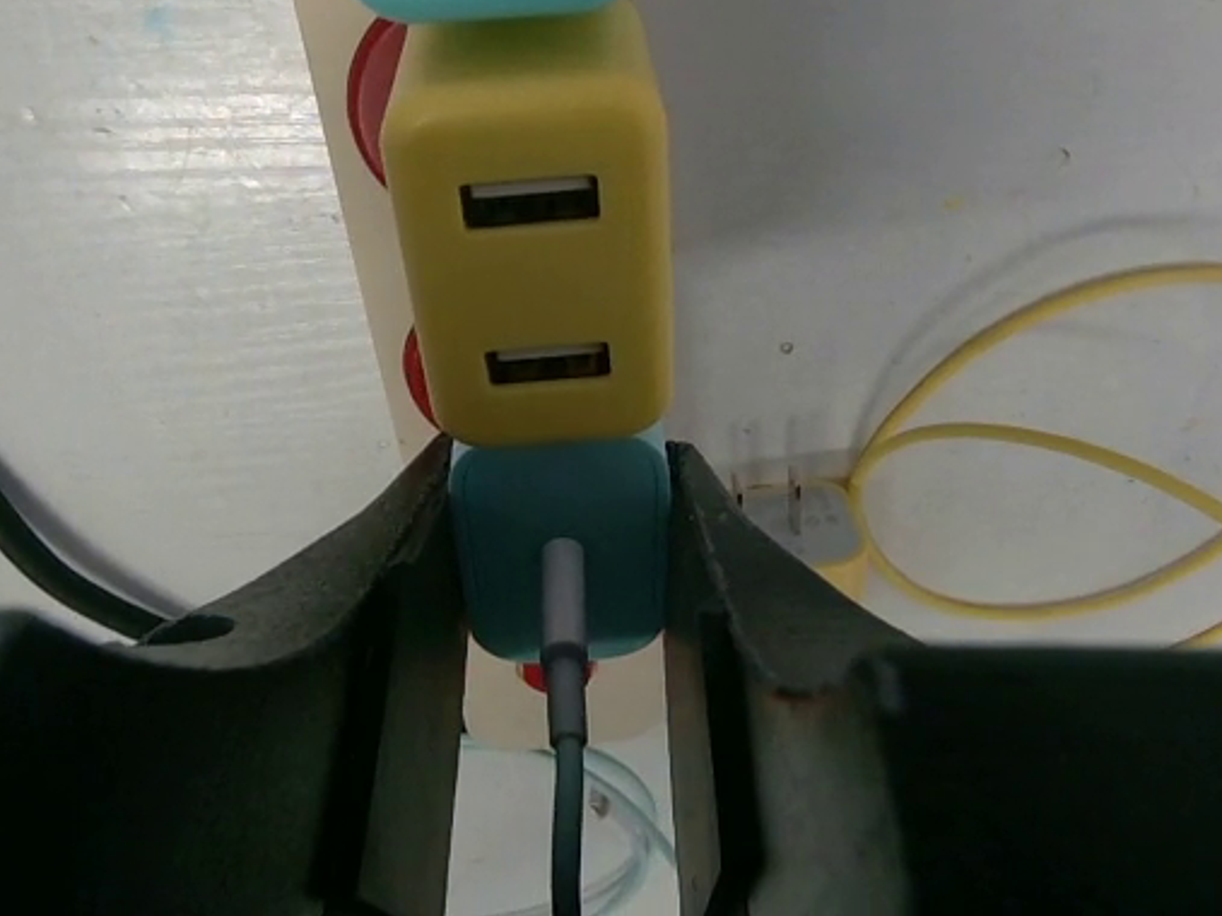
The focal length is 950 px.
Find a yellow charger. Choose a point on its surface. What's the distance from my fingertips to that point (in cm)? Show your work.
Where the fingertips would meet: pixel (576, 458), depth ≈ 14.9 cm
Yellow charger: pixel (524, 133), depth ≈ 7.9 cm
Forward = object depth - fingertip depth = 7.9 - 14.9 = -7.0 cm
Right of the fingertips ≈ -0.2 cm
Down from the fingertips ≈ -3.5 cm
Total distance = √(forward² + right² + down²) = √((-7.0)² + (-0.2)² + (-3.5)²) = 7.8 cm
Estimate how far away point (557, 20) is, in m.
0.084
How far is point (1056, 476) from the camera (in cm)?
22.3
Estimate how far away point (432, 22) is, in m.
0.085
